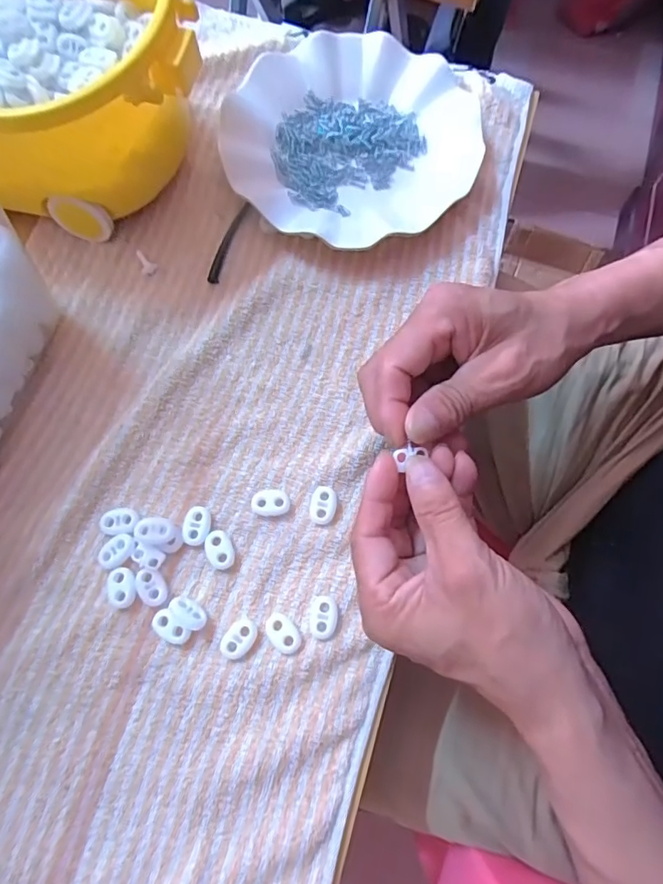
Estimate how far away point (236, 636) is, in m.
0.28
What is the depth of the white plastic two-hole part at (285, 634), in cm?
28.1
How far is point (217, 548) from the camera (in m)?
0.29
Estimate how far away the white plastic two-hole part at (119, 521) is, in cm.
29.8
